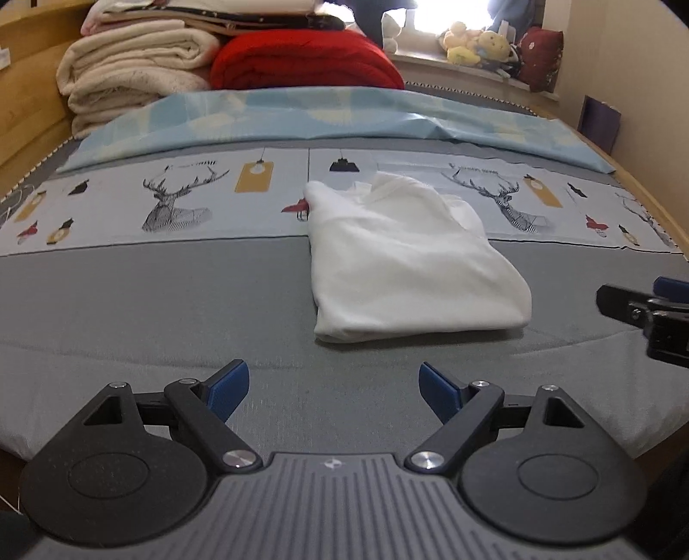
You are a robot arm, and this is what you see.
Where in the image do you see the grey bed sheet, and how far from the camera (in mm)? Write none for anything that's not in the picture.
(150, 310), 332 mm
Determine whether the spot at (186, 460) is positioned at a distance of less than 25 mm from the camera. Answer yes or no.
no
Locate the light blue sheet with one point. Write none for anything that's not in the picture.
(301, 116)
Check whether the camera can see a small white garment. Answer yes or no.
yes
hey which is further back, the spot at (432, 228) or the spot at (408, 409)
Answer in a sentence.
Of the spot at (432, 228) and the spot at (408, 409), the one farther from the camera is the spot at (432, 228).
